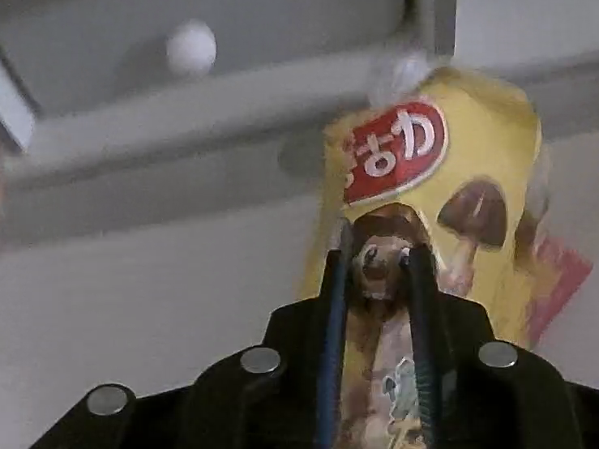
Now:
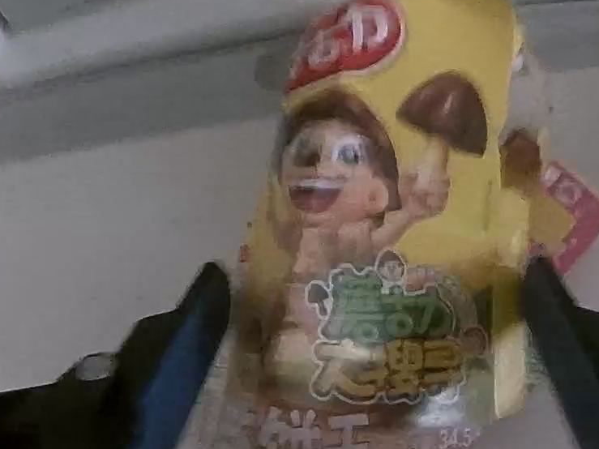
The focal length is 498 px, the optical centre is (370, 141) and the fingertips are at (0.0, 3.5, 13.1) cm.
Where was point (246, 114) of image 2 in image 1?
[274, 199]
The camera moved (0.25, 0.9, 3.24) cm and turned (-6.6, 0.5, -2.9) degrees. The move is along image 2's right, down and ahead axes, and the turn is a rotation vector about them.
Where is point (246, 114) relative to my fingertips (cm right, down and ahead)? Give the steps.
In image 1: (274, 199)
Lens distortion: small
With the camera's turn undone = (274, 199) rotated by (6.6, -0.5, 2.9) degrees = (269, 136)
Shift in x = 269 - 246 = 23 px
Pixels from centre = 269 - 370 = -101 px
Depth = (focal length * move right - pixels from centre * move ahead) / shift = (498 * 0.25 - (-101) * 3.24) / 23 = (124.5 - (-327.24)) / 23 = 451.74 / 23 = 19.6 cm
Right of the camera = (x - centre x) * depth / focal length = (246 - 370) * 19.6 / 498 = -4.9 cm
Down from the camera = (y - centre y) * depth / focal length = (114 - 141) * 19.6 / 498 = -1.1 cm
From the fingertips = (right, down, depth) - fingertips = (-4.9, -1.1, 19.6) - (0.0, 3.5, 13.1) = (-4.9, -4.6, 6.5) cm
Between the fingers? no
